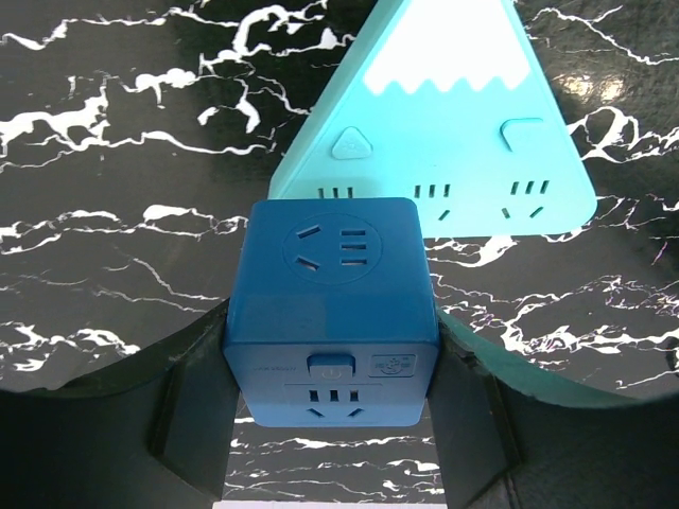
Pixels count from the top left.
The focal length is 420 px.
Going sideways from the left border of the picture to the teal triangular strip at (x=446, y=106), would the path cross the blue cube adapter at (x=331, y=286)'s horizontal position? Yes.
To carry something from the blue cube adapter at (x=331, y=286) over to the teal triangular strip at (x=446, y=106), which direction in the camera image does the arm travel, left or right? Right.
